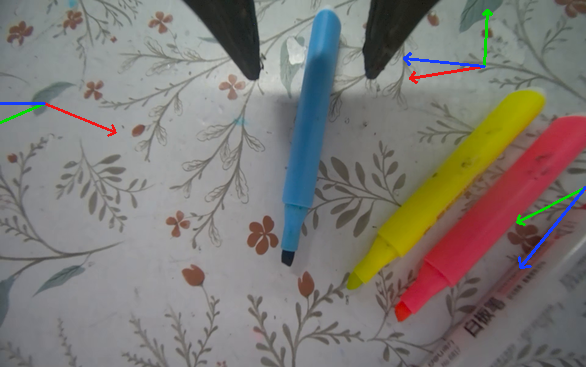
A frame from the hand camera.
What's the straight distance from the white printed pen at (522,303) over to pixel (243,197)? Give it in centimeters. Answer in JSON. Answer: {"estimate_cm": 12.8}
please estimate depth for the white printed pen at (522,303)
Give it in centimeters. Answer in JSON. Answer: {"estimate_cm": 8.2}
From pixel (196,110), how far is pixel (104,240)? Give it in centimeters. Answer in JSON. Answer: {"estimate_cm": 8.1}
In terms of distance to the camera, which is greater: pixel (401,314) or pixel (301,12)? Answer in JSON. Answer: {"estimate": "pixel (301,12)"}
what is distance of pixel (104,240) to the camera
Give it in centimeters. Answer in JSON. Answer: {"estimate_cm": 10.8}
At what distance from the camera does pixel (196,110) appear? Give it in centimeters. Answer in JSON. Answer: {"estimate_cm": 11.6}
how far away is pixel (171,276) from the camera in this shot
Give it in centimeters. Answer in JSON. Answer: {"estimate_cm": 10.4}
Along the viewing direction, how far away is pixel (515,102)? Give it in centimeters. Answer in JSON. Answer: {"estimate_cm": 9.6}
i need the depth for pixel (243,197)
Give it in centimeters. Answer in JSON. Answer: {"estimate_cm": 10.8}
